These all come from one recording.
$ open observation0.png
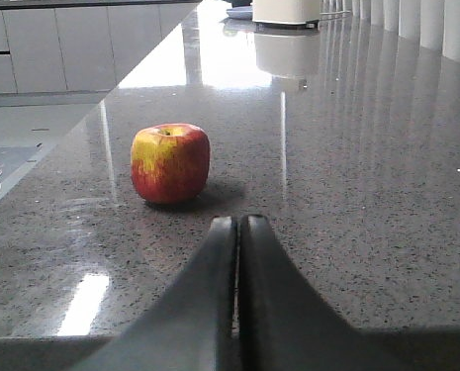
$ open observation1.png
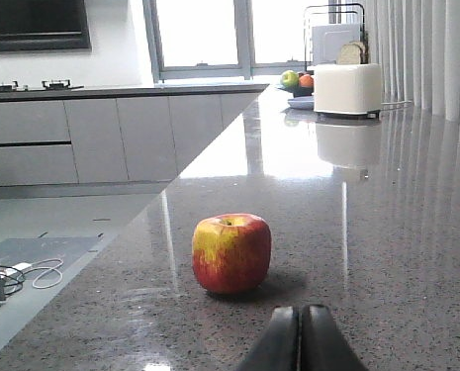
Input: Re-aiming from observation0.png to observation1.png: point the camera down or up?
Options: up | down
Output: up
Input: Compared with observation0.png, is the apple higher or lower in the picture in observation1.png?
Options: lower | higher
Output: lower
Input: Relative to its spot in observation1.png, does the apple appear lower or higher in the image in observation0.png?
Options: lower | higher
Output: higher
